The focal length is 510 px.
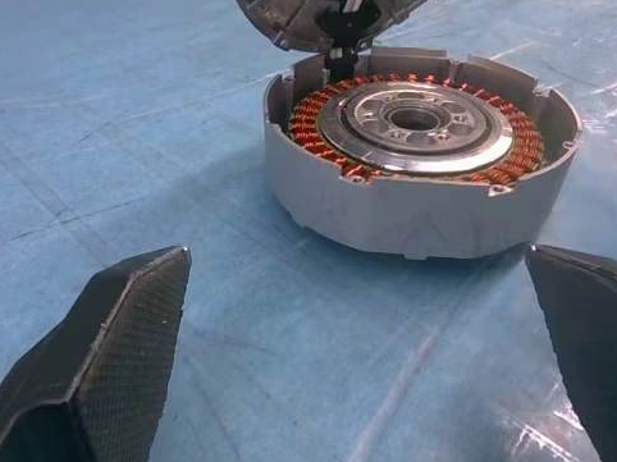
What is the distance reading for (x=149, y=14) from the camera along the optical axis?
0.32 meters

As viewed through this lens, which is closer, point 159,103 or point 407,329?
point 407,329

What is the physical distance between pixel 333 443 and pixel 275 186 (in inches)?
2.89

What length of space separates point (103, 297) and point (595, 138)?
19.6 centimetres

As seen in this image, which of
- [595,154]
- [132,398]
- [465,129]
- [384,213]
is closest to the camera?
[132,398]

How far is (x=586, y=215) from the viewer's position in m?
0.16

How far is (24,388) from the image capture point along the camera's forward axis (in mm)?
61

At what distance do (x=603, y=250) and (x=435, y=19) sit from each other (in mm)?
209

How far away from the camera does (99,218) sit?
161mm

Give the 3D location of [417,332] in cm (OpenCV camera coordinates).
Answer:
(2.7, 2.5, 12.5)

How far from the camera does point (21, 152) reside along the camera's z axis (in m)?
0.19

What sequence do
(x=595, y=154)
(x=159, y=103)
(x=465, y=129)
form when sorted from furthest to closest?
(x=159, y=103), (x=595, y=154), (x=465, y=129)

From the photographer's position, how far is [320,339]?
124 millimetres

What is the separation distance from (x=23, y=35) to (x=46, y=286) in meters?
0.22

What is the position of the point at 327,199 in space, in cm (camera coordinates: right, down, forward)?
(0.5, -0.8, 13.0)

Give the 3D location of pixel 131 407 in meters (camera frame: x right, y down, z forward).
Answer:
(-0.026, 0.026, 0.075)

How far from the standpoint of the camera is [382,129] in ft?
0.50

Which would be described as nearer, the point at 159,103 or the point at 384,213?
the point at 384,213

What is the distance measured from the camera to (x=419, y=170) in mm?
134

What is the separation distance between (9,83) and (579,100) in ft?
0.87

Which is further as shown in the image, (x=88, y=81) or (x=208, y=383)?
(x=88, y=81)

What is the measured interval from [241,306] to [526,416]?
0.235 ft

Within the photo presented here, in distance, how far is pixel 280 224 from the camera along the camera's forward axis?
15.8 centimetres
